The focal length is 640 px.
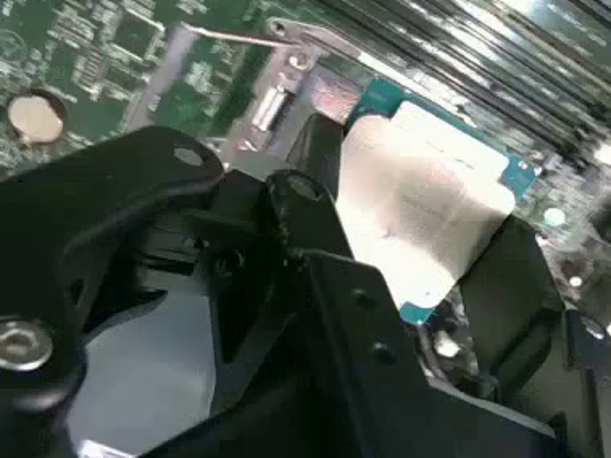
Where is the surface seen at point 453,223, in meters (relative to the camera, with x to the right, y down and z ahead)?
(0.034, -0.001, 0.145)

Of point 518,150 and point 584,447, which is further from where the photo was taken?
point 518,150

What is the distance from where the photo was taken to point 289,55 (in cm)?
24.4

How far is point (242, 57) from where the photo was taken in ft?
0.826

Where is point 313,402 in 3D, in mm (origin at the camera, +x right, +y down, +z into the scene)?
(1, 21, 77)

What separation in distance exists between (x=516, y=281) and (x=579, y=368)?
0.035 m

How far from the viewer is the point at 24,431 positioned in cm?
6.1

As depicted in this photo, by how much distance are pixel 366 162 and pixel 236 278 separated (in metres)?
0.046

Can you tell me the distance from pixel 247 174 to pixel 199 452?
0.211 ft

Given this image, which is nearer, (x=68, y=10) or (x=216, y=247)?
(x=216, y=247)

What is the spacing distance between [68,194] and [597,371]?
0.085m

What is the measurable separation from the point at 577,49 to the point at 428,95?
0.061 metres

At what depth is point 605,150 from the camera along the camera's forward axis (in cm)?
24.1

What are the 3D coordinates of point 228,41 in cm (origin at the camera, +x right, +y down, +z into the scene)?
(-2.9, -7.2, 24.9)

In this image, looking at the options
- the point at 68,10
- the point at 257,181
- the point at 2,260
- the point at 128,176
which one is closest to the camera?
the point at 2,260

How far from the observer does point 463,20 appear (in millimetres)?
237

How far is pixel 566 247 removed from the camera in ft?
0.935

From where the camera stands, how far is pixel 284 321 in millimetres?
92

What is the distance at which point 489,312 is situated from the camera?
0.137 meters

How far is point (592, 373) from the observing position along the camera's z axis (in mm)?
96

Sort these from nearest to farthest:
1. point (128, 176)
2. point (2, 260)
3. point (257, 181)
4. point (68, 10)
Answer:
1. point (2, 260)
2. point (128, 176)
3. point (257, 181)
4. point (68, 10)

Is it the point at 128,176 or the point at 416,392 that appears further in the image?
the point at 128,176

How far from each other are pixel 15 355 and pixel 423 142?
9.6 centimetres
